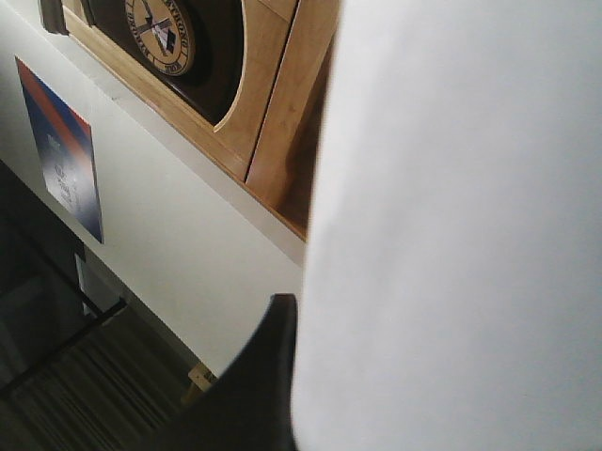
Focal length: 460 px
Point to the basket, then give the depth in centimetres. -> I can't spot any basket.
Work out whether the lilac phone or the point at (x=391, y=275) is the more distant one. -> I can't answer that: there isn't a lilac phone in the photo.
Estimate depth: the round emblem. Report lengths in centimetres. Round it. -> About 89 cm.
